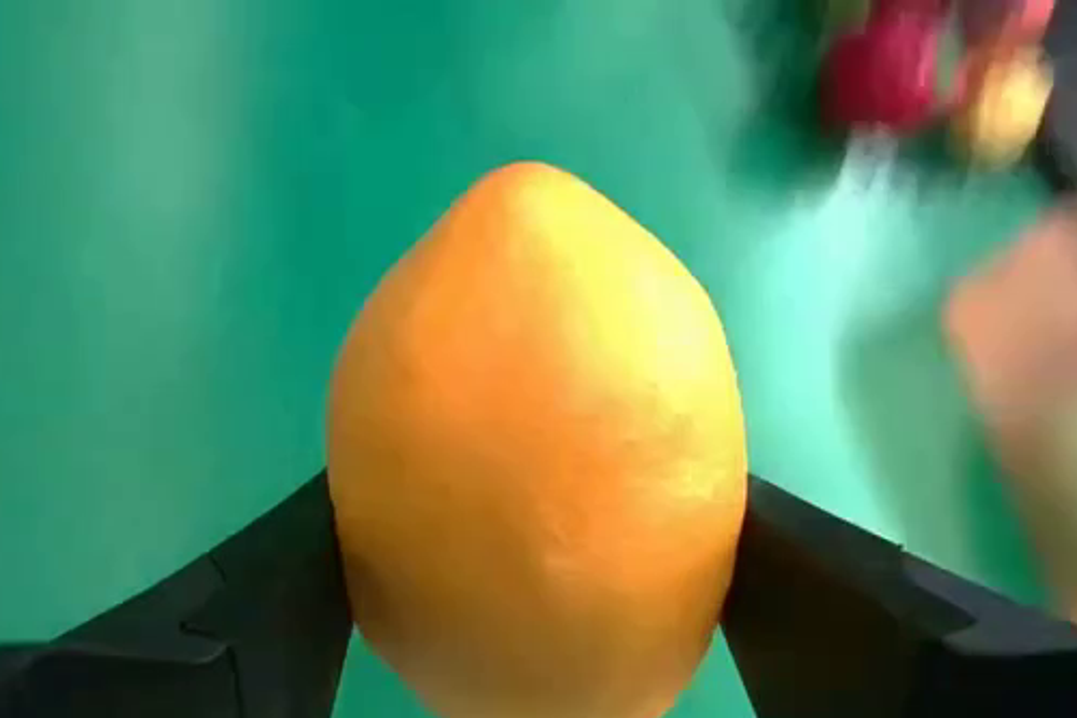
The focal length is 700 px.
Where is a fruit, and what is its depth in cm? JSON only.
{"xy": [539, 456], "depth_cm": 7.2}
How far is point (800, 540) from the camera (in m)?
0.082
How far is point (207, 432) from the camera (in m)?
0.216
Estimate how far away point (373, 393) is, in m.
0.079
